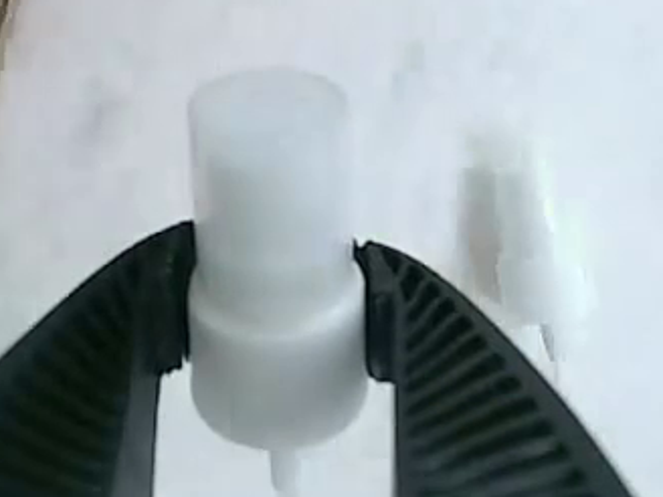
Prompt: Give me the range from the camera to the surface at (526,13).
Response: ~247 millimetres

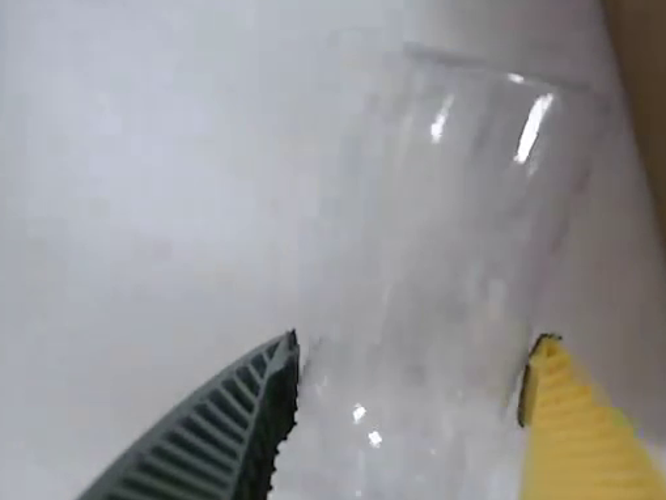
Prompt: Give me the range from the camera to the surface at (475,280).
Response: ~136 millimetres

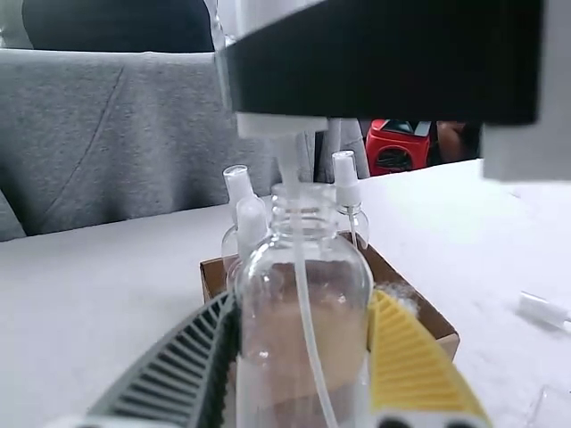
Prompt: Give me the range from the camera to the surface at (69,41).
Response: ~765 millimetres

